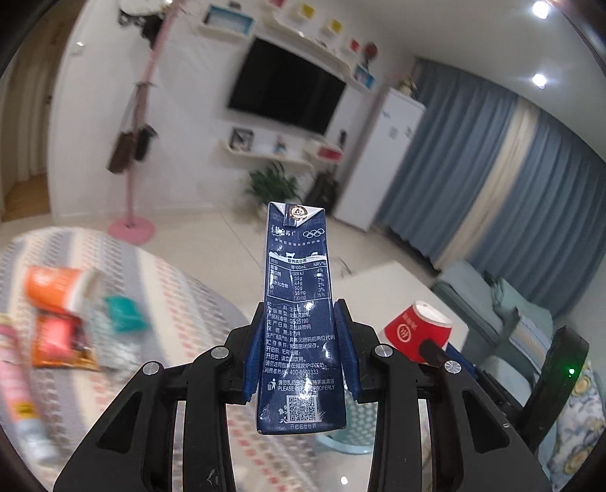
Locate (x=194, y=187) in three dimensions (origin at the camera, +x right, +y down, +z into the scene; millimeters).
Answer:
(-885, -516, 1692)

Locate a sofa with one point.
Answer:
(503, 302)

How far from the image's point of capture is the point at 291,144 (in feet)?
6.68

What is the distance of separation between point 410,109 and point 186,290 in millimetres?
2656

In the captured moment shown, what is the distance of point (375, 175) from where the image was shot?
2406mm

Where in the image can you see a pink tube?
[19,382]

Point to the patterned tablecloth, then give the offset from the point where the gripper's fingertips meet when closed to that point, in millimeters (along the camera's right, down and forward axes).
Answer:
(181, 287), offset (-164, 15, 151)

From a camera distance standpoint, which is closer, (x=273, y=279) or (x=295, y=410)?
(x=295, y=410)

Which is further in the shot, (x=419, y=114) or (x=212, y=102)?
(x=419, y=114)

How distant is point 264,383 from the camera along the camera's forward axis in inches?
3.32

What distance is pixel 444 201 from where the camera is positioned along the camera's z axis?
2.23 m

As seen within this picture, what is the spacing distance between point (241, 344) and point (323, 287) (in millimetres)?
52

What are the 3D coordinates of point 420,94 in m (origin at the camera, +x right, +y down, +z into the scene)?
(1.476, -1.975, 2.161)

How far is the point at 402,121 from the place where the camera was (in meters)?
2.06

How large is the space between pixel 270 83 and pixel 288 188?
907 mm

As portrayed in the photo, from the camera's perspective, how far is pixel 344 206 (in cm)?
265.1

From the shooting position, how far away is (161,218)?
157.6 cm

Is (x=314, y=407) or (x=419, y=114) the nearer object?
(x=314, y=407)

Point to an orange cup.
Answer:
(57,287)

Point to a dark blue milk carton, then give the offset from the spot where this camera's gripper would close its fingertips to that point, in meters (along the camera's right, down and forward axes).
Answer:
(297, 287), offset (-0.003, -0.016, -0.015)

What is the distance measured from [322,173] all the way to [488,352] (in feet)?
7.72

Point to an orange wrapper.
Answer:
(57, 340)

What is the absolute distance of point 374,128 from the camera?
216.4cm
